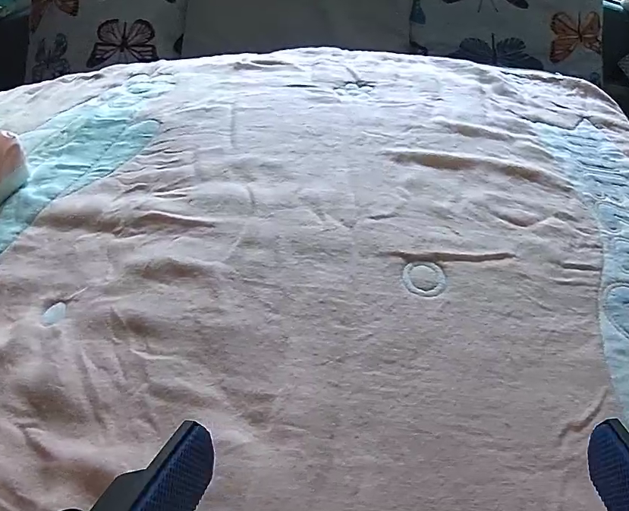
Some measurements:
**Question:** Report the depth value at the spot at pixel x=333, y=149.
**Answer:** 37.9 cm.

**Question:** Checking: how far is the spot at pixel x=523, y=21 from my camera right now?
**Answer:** 101.4 cm.

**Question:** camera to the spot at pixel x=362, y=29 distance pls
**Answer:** 106.3 cm.

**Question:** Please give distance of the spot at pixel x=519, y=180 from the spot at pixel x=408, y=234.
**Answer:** 12.4 cm.

